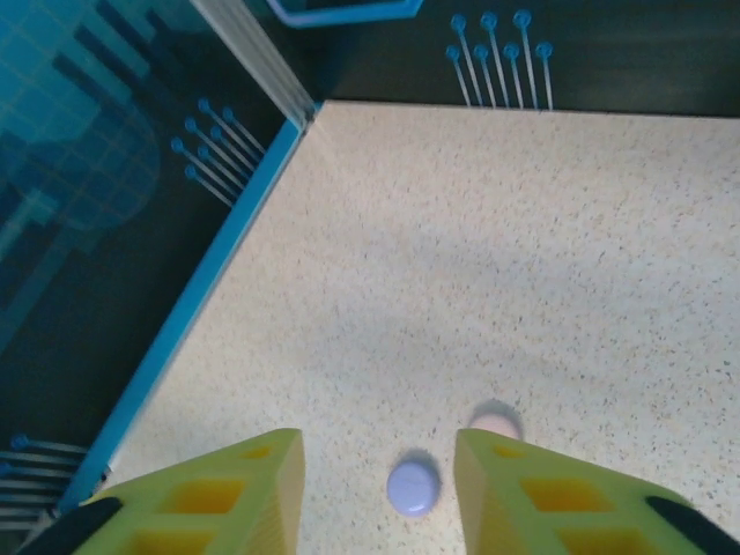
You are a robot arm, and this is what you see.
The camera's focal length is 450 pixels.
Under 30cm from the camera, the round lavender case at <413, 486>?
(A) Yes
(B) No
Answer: B
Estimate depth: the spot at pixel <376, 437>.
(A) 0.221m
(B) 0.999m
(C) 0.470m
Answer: C
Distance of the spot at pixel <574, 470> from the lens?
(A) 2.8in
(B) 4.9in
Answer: A
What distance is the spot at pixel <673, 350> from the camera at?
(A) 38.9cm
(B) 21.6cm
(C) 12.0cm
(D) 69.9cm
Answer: A
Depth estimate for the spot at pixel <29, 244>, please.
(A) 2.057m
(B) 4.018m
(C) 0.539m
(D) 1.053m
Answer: C
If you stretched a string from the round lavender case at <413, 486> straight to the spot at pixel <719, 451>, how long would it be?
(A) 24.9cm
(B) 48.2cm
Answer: A
